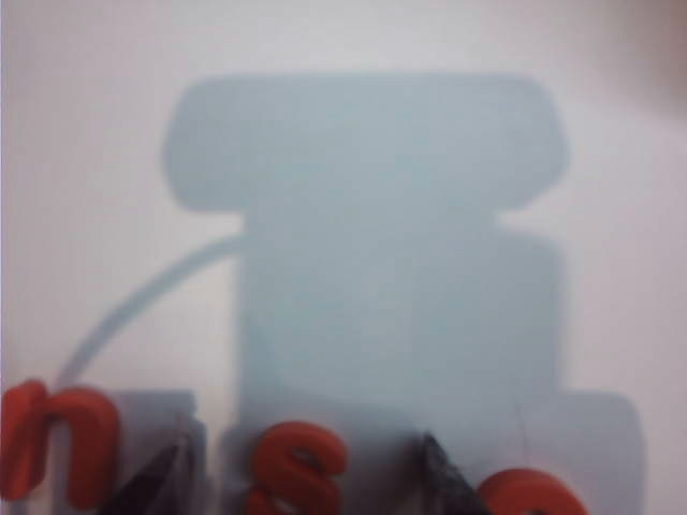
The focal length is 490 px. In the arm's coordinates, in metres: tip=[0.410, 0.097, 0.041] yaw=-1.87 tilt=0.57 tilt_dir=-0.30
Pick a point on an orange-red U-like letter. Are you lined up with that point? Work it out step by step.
Orange-red U-like letter: pixel (29, 410)
Spot straight below the gripper: (304, 443)
Error right in the picture ≈ -0.056 m
Error up in the picture ≈ 0.006 m
Picture right, in the arm's axes = (cos(yaw), sin(yaw)) = (cos(-1.87), sin(-1.87)) = (-0.295, -0.956)
Picture up, in the arm's axes = (-sin(yaw), cos(yaw)) = (0.956, -0.295)
Move = error right * picture right + error up * picture up = -0.056 * (-0.295, -0.956) + 0.006 * (0.956, -0.295) = (0.022, 0.052) m
Target = tip + move = (0.410, 0.097) + (0.022, 0.052) = (0.432, 0.149) m
Distance to move = sqrt(0.022^2 + 0.052^2) = 0.056 m
Lined up (within 0.02 m)? 0.056 >= 0.02, so no
